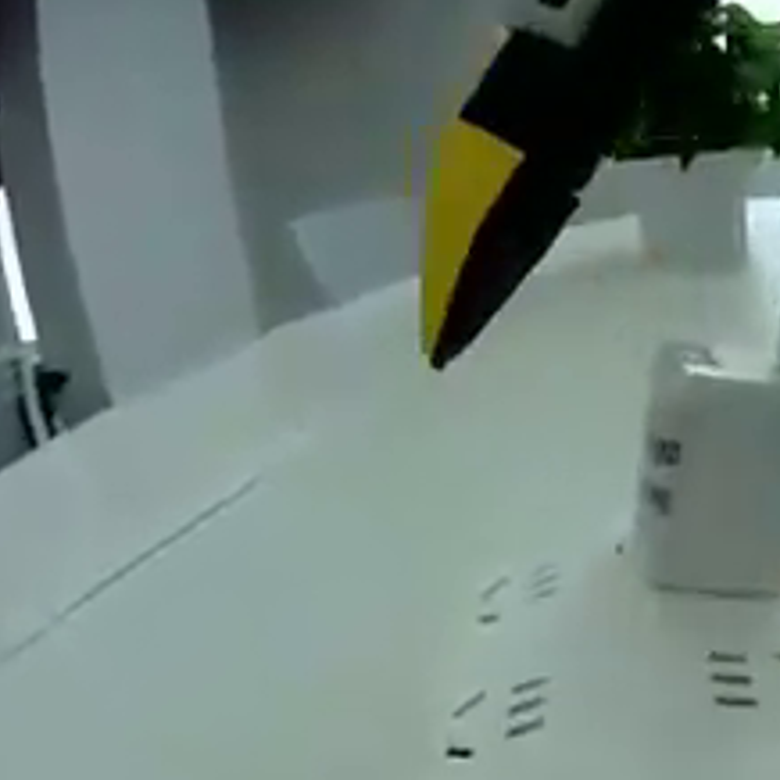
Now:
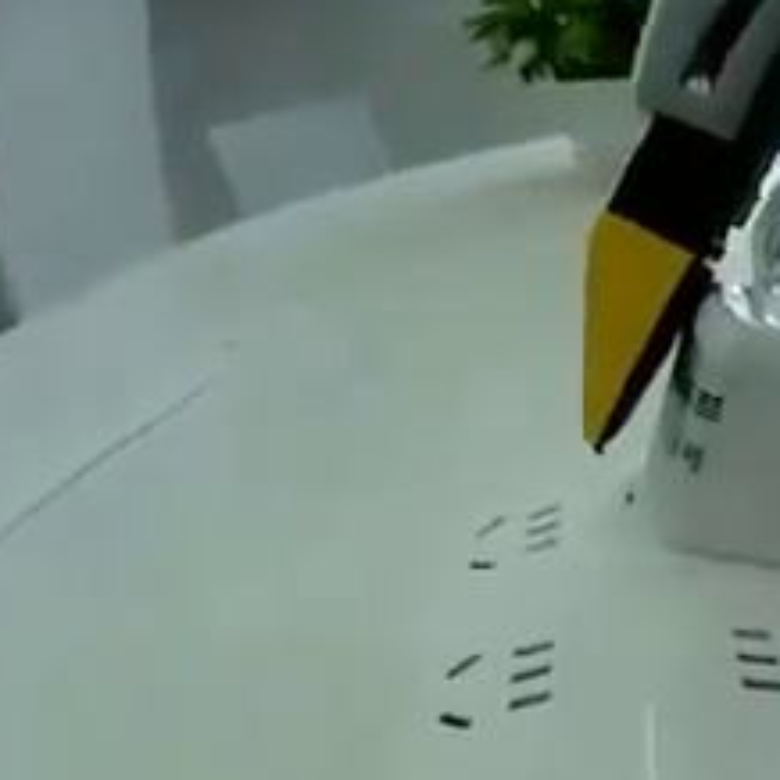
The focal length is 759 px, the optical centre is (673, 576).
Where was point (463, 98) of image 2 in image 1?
hidden
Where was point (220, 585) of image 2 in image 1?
[275, 640]
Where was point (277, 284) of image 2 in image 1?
[349, 369]
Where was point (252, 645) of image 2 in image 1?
[298, 692]
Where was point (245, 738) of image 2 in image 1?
[283, 770]
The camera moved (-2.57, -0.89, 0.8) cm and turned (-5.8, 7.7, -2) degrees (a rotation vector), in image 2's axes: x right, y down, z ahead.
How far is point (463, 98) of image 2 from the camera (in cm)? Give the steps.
Match in image 1: hidden, so can't triangulate
Depth ≈ 195.5 cm
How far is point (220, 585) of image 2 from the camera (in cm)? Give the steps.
Match in image 1: (275, 640)
Lens distortion: too large to triangulate
Depth ≈ 20.6 cm
